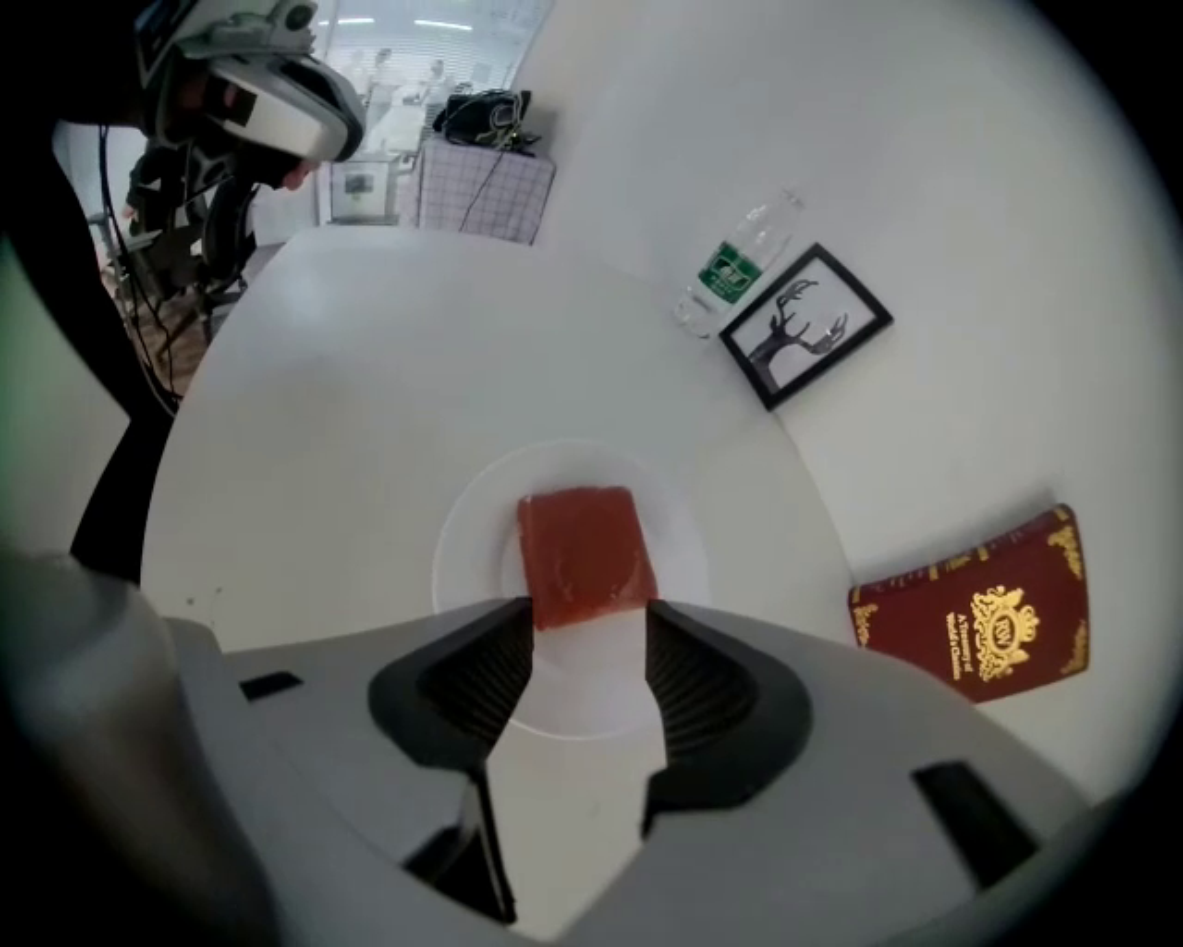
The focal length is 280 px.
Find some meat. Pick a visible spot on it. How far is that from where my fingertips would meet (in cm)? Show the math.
Where the fingertips would meet: pixel (576, 594), depth ~ 10.7 cm
Meat: pixel (585, 557), depth ~ 12.2 cm
Forward = object depth - fingertip depth = 12.2 - 10.7 = 1.5 cm
Right of the fingertips ~ 0.3 cm
Down from the fingertips ~ -1.0 cm
Total distance = sqrt(forward**2 + right**2 + down**2) = sqrt(1.5**2 + 0.3**2 + (-1.0)**2) = 1.8 cm
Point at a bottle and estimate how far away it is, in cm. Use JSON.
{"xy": [762, 235], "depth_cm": 23.3}
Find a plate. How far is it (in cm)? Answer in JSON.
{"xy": [585, 692], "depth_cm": 11.0}
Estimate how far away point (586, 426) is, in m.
0.193
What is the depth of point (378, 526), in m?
0.111
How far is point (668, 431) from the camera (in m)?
0.229
